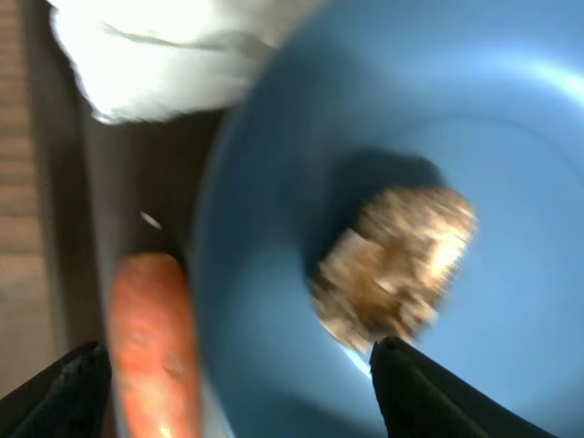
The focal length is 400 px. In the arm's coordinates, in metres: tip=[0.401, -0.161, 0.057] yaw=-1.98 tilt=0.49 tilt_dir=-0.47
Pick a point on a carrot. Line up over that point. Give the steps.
Carrot: at (155, 346)
Spot straight below the gripper: (234, 311)
Error right in the picture ≈ -0.026 m
Error up in the picture ≈ -0.007 m
Picture right, in the arm's axes = (cos(yaw), sin(yaw)) = (cos(-1.98), sin(-1.98)) = (-0.398, -0.917)
Picture up, in the arm's axes = (-sin(yaw), cos(yaw)) = (0.917, -0.398)
Move = error right × picture right + error up × picture up = -0.026 × (-0.398, -0.917) + (-0.007) × (0.917, -0.398) = (0.004, 0.027) m
Goal = tip + move = (0.401, -0.161) + (0.004, 0.027) = (0.405, -0.134) m
Distance to move = √(0.004² + 0.027²) = 0.027 m
Lined up already (within 0.02 m)? 0.027 ≥ 0.02, so no
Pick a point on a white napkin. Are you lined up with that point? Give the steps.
White napkin: at (168, 55)
Spot straight below the gripper: (234, 311)
Error right in the picture ≈ -0.026 m
Error up in the picture ≈ 0.097 m
Picture right, in the arm's axes = (cos(yaw), sin(yaw)) = (cos(-1.98), sin(-1.98)) = (-0.398, -0.917)
Picture up, in the arm's axes = (-sin(yaw), cos(yaw)) = (0.917, -0.398)
Move = error right × picture right + error up × picture up = -0.026 × (-0.398, -0.917) + 0.097 × (0.917, -0.398) = (0.099, -0.015) m
Goal = tip + move = (0.401, -0.161) + (0.099, -0.015) = (0.500, -0.176) m
Distance to move = √(0.099² + (-0.015)²) = 0.100 m
Lined up (within 0.02 m)? 0.100 ≥ 0.02, so no
